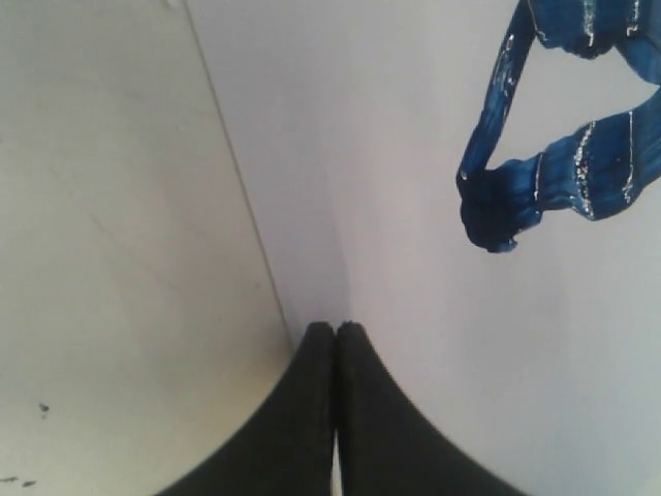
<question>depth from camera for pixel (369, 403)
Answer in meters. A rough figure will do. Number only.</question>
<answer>0.08</answer>
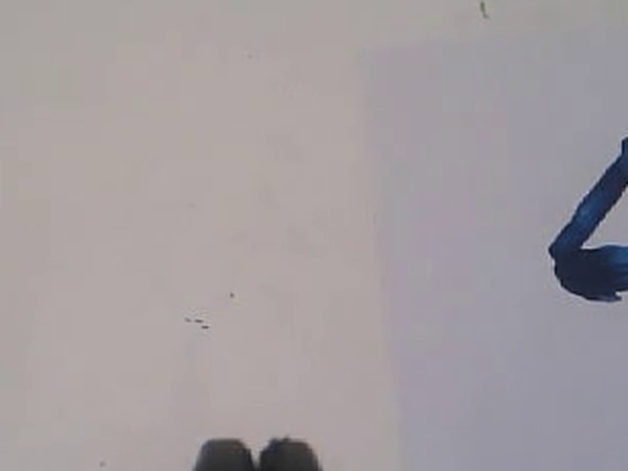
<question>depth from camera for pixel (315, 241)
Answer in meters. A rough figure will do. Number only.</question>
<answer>0.36</answer>
